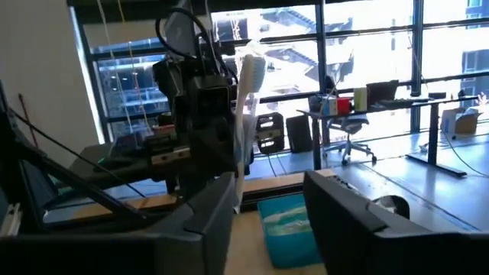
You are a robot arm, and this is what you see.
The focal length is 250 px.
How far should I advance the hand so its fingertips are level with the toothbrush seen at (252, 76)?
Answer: 4 inches
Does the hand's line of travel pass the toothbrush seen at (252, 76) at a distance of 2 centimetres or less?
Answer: No
